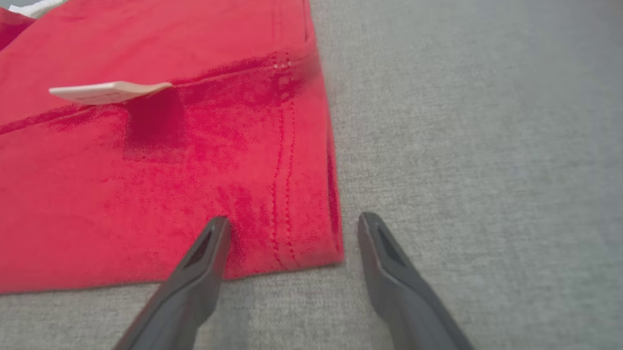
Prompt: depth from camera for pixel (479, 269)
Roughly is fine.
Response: The camera is 92 mm from pixel (479, 269).

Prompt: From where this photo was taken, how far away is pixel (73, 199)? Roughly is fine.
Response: Maybe 127 mm.

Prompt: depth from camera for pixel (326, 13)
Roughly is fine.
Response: Depth: 182 mm.

